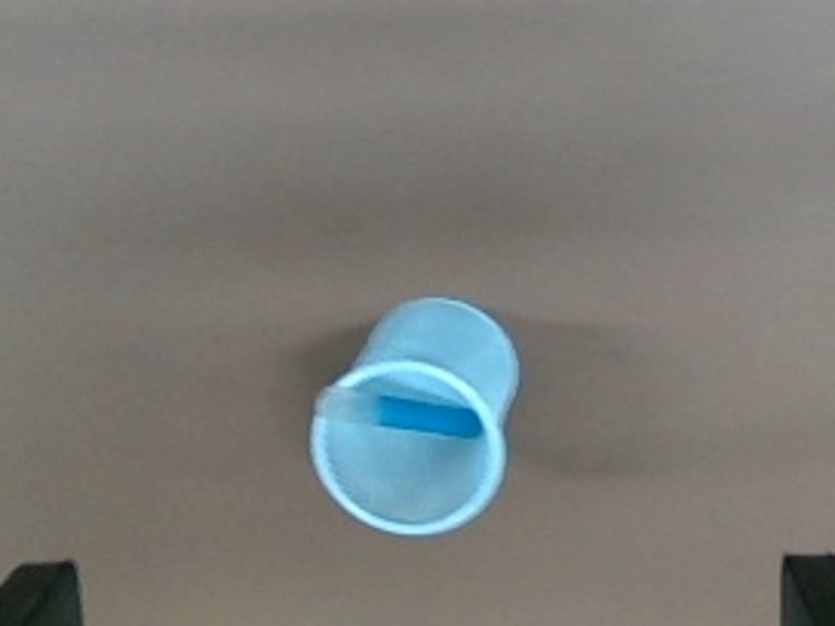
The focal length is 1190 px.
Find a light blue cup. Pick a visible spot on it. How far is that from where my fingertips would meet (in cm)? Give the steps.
Where the fingertips would meet: at (432, 578), depth ≈ 16.4 cm
Light blue cup: at (412, 455), depth ≈ 61.7 cm
Ahead = object depth - fingertip depth = 61.7 - 16.4 = 45.3 cm
Right of the fingertips ≈ -4.0 cm
Down from the fingertips ≈ 10.1 cm
Total distance = √(ahead² + right² + down²) = √(45.3² + (-4.0)² + 10.1²) = 46.6 cm
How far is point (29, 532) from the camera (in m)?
0.702
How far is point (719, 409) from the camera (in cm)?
64.6
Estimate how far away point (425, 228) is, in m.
0.637
